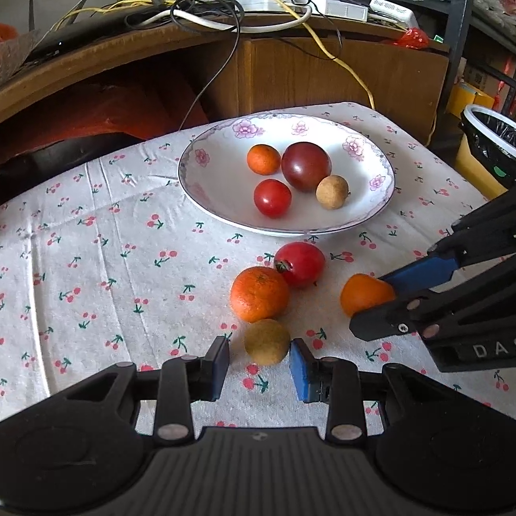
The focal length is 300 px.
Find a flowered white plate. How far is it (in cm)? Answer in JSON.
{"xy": [214, 178], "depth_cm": 24.6}
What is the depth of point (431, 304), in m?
0.107
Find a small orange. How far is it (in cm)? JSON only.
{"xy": [364, 293], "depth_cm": 15.8}
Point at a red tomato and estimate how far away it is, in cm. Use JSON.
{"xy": [301, 263], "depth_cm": 17.7}
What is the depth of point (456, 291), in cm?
9.7
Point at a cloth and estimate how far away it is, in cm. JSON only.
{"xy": [58, 278], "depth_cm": 19.3}
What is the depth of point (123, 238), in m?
0.219
